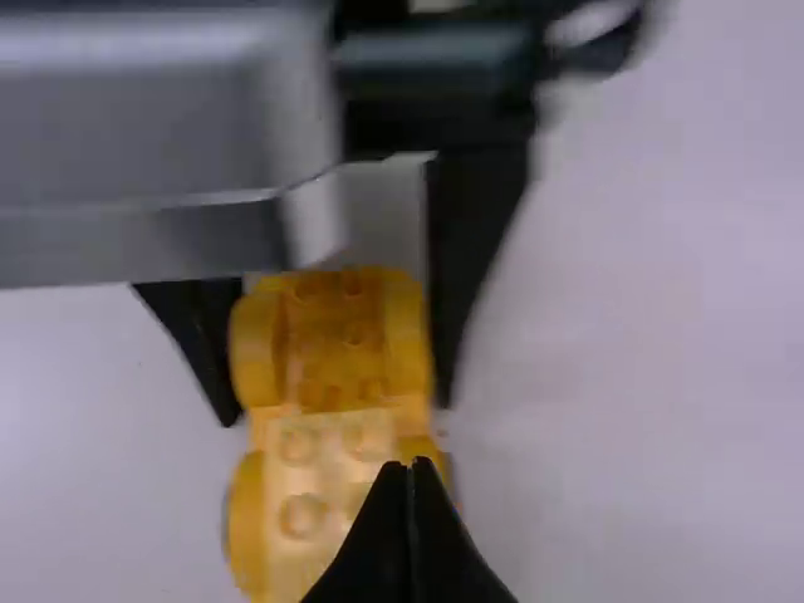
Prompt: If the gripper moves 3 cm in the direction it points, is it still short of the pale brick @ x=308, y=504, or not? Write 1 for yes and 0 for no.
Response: 0

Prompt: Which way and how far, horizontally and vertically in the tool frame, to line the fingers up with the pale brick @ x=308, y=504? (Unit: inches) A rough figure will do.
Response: The in-plane displacement from the gripper axis to the pale brick @ x=308, y=504 amounts to 1 in to the left and 1 in down.

